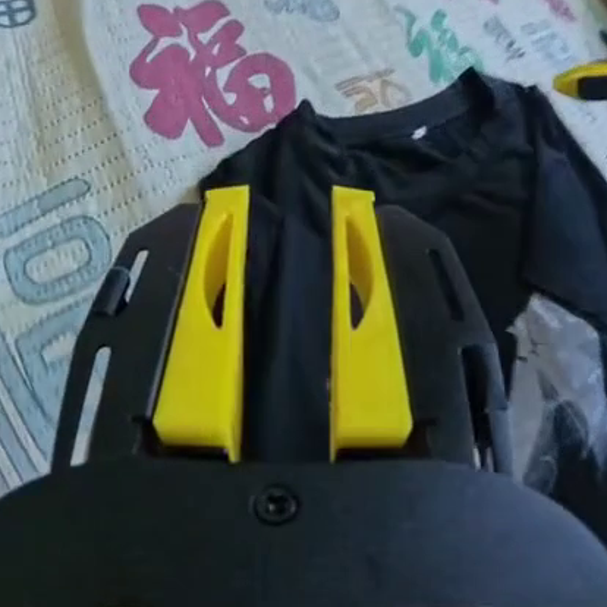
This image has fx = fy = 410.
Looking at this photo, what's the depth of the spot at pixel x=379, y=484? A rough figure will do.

0.06 meters

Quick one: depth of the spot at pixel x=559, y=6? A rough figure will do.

0.51 meters

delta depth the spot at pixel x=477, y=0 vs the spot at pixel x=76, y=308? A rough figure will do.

0.19 meters

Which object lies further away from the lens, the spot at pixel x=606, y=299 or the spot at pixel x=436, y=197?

the spot at pixel x=606, y=299

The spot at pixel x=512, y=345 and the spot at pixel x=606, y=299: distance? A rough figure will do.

0.16 meters

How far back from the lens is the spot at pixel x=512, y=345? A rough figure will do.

0.30 meters

